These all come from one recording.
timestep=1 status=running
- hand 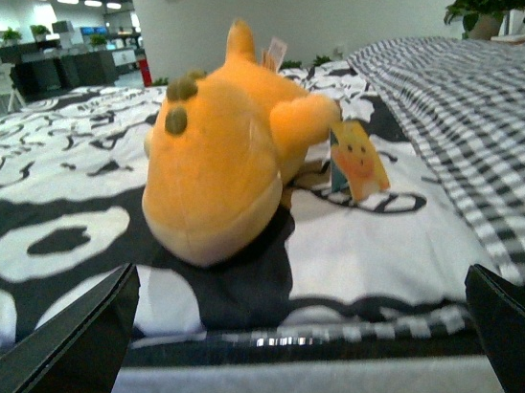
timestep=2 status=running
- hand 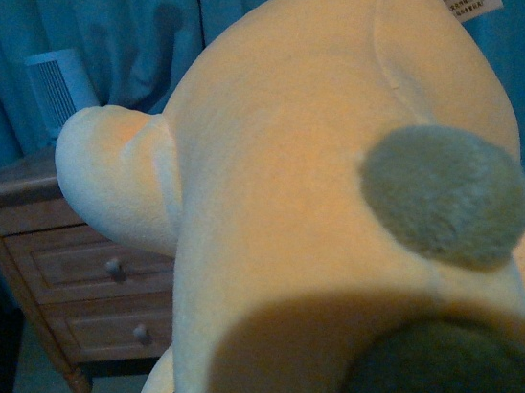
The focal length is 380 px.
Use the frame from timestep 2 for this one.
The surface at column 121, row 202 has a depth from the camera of 11.3 cm.
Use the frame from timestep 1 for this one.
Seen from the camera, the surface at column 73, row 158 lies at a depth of 62.5 cm.
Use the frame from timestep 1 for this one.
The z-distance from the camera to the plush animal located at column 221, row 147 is 24.9 cm.
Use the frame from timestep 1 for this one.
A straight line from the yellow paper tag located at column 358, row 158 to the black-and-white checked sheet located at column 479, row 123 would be 18.4 cm long.
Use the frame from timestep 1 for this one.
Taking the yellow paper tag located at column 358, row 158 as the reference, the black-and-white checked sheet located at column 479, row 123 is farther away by 8.6 cm.
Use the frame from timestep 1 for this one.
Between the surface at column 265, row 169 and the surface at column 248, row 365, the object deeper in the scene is the surface at column 265, row 169.
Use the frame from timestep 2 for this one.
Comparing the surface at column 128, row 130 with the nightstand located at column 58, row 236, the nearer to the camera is the surface at column 128, row 130.
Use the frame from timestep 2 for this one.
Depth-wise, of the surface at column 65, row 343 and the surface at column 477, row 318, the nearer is the surface at column 477, row 318.
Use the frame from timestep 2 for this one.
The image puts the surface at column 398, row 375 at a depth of 4.5 cm.
